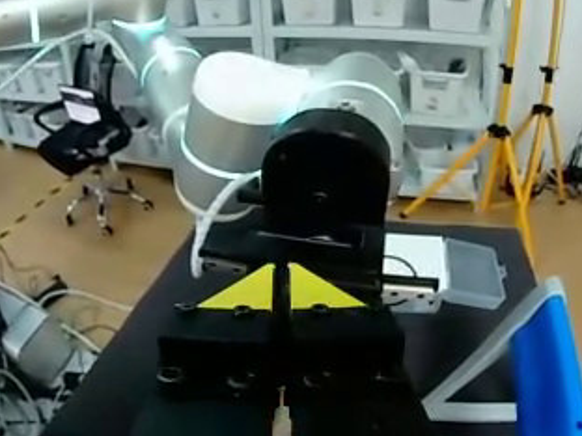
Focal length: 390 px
Am I right that the point at (118, 86) is closer to the camera than the point at (379, 30), or not? Reply YES or NO.
NO.

Need depth of the point at (75, 315) from the camera. A rough figure will do. Answer in a sentence.
I'd estimate 1.5 m.

ok so the point at (12, 187) and the point at (152, 250), which one is further away from the camera in this shot
Answer in a sentence.
It would be the point at (12, 187).

Distance of the point at (118, 327) from the lens? A rough figure will do. Answer in a sentence.
The point at (118, 327) sits about 1.5 m away.

What's the range from the camera to the point at (140, 103)? A rough figure will do. Tell me briefly.
Around 2.2 m.

Estimate how far the point at (118, 86) lies from the point at (75, 315) in the physical scene. A rough figure will do. Tell me briefly.
Around 1.4 m, point to point.

